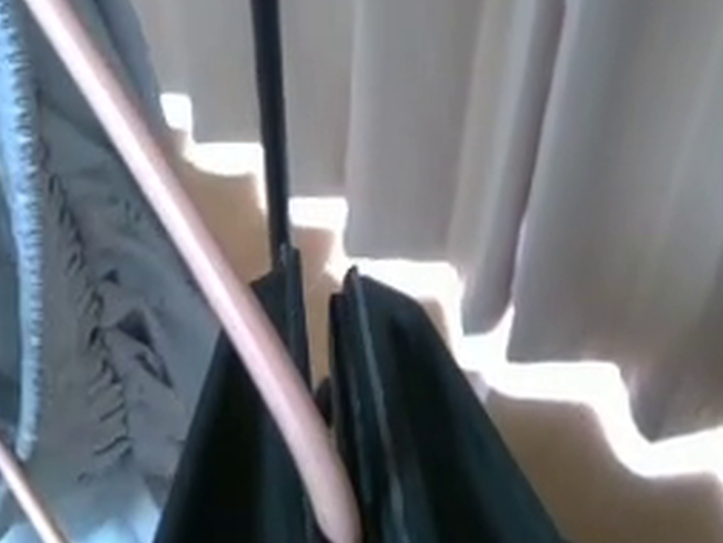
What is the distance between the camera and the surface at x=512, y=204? The camera sees the surface at x=512, y=204 at a depth of 1.049 meters.
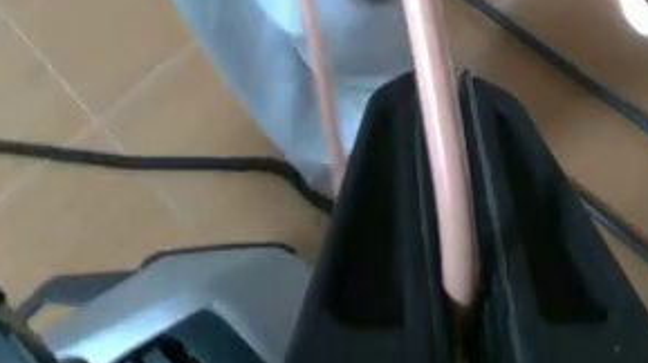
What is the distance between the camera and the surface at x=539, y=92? The camera sees the surface at x=539, y=92 at a depth of 1.051 meters.
